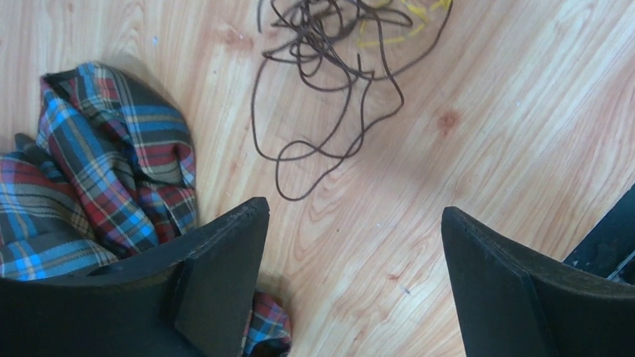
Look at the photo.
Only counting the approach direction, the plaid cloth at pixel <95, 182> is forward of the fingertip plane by 8 centimetres.
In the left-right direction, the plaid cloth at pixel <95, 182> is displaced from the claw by 21 centimetres left.
